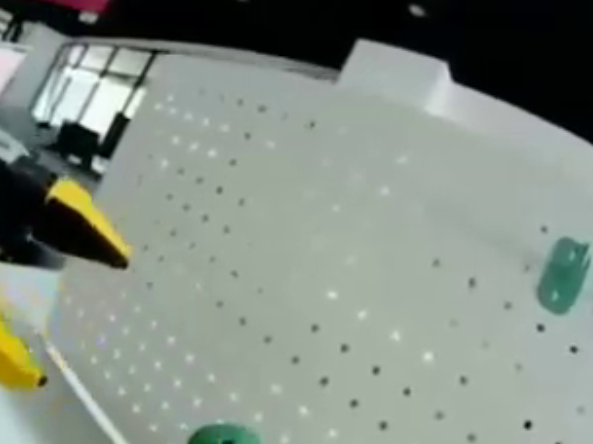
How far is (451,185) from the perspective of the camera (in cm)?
25.3

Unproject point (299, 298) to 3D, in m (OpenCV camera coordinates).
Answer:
(0.002, 0.053, 0.281)

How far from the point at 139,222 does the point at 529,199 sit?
0.327 meters

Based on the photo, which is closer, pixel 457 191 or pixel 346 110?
pixel 457 191

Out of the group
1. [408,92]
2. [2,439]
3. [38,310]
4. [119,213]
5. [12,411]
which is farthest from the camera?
[408,92]

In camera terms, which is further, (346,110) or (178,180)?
(178,180)

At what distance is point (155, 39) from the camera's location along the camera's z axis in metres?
4.620

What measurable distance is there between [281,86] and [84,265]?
0.903 ft

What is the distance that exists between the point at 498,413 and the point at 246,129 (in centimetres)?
28.0

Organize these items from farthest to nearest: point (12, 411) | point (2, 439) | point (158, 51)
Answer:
point (158, 51) > point (12, 411) > point (2, 439)

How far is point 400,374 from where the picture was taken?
23.7 centimetres

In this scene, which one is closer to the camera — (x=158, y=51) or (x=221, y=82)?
(x=221, y=82)

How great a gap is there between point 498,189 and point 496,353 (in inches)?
3.86

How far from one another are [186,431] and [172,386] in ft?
0.130

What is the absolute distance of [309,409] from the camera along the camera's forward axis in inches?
10.09

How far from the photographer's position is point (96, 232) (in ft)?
0.524

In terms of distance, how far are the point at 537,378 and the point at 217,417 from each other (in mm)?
229

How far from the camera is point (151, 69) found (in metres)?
4.671

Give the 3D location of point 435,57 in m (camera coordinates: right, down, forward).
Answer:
(1.021, -1.191, 2.683)

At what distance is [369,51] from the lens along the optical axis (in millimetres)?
2909

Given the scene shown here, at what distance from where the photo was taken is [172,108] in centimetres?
39.1

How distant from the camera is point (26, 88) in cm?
412.5

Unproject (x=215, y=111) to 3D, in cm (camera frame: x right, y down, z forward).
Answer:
(-7.0, -10.1, 36.0)
